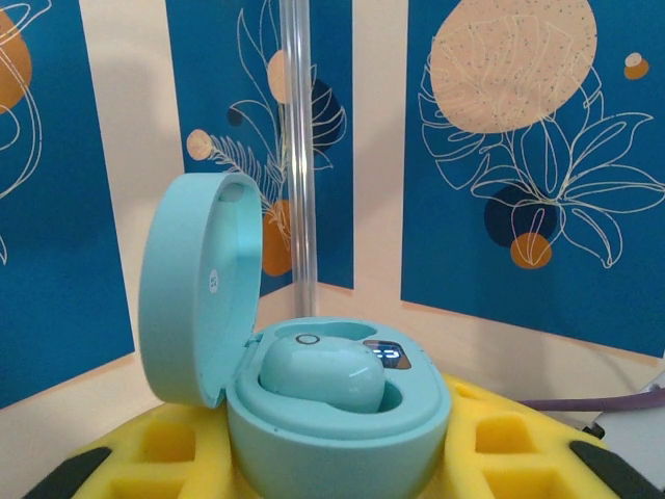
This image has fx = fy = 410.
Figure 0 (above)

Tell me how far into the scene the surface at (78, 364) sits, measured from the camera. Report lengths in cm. It's 56.3 cm away.
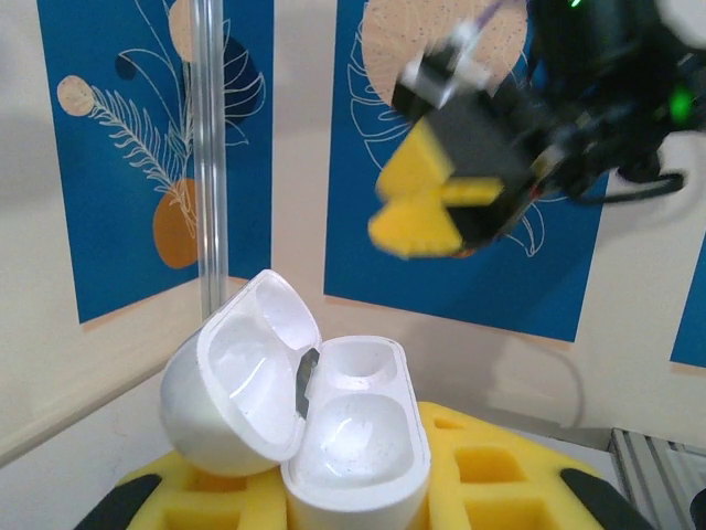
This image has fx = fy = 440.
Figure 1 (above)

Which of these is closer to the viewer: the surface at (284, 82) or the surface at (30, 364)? That would be the surface at (30, 364).
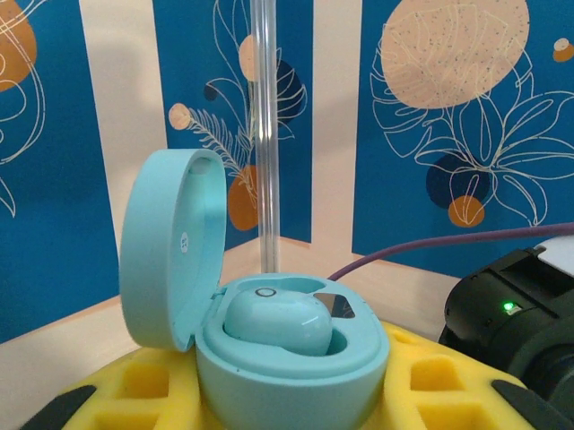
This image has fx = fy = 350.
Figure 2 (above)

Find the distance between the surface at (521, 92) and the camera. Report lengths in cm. I'd estimate 56.3 cm.
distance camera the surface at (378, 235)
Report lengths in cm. 76.5 cm, roughly.
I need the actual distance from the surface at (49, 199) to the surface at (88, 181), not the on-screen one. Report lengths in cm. approx 6.2 cm
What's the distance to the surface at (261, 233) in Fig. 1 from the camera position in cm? 81.1 cm from the camera.
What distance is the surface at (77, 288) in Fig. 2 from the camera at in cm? Roughly 56.9 cm from the viewpoint.
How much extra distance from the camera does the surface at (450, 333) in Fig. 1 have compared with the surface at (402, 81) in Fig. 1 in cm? Roughly 41.8 cm.
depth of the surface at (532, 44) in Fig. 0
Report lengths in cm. It's about 59.7 cm away.
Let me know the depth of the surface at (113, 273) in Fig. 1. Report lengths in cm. Close to 65.3 cm.
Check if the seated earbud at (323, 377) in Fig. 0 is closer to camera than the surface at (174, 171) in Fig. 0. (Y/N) Y
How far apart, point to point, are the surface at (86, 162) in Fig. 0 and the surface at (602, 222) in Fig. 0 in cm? Around 72.7 cm, point to point.
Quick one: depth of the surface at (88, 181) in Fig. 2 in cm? I'd say 56.0 cm.
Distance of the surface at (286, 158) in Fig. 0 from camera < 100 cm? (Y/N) Y
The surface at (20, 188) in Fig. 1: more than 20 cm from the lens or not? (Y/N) Y
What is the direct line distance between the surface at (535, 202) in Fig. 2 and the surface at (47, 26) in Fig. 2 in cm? It comes to 79.3 cm.
